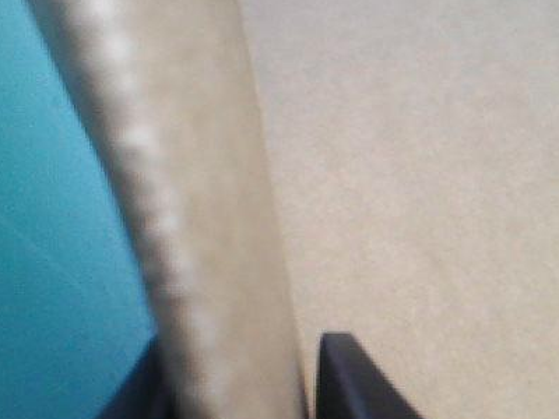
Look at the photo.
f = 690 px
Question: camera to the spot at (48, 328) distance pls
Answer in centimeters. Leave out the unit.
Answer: 36.1

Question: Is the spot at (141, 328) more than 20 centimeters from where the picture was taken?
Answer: yes

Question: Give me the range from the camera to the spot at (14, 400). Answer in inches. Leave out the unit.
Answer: 13.9

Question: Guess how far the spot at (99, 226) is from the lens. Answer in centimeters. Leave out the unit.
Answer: 37.5

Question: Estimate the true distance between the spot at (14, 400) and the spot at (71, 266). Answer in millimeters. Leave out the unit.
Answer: 73

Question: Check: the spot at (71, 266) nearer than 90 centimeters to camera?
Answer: yes

